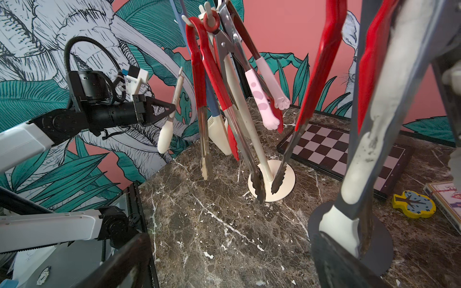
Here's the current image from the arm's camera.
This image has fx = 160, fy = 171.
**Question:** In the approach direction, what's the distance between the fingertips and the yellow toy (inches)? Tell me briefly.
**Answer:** The yellow toy: 6.8 inches.

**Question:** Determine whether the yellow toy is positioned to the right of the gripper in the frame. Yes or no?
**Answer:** Yes

